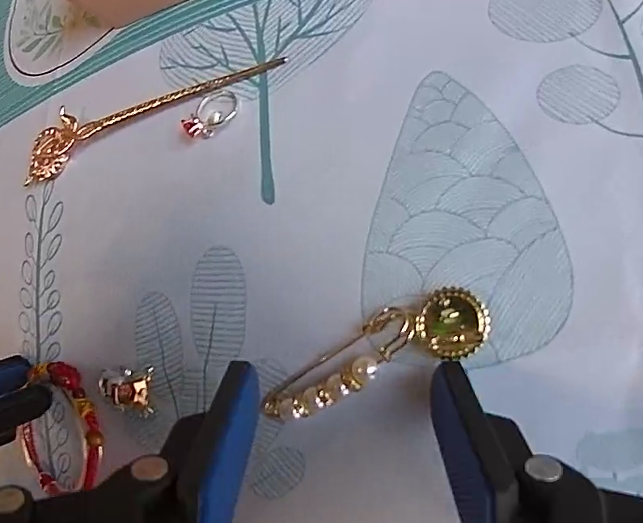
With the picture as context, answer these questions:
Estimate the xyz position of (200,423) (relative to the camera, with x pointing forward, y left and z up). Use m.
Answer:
(0.100, 0.026, -0.035)

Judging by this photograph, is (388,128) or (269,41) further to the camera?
(269,41)

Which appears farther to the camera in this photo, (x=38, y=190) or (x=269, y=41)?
(x=38, y=190)

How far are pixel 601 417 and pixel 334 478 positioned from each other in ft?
0.258

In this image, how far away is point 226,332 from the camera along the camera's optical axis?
161 mm

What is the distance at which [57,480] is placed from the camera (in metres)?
0.192

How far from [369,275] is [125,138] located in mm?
125

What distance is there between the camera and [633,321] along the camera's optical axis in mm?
110

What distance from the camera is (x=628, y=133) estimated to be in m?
0.115

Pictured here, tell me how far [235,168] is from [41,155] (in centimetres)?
11.8

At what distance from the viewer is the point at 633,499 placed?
0.070 m

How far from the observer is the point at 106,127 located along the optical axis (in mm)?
195

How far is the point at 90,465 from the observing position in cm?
18.0

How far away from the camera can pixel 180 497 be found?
7.6cm

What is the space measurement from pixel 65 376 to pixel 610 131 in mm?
217

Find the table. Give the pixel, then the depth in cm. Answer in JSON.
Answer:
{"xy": [624, 214], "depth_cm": 11.4}

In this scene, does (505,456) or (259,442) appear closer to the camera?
(505,456)

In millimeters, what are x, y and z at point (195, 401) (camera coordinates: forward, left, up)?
(163, 44, -49)
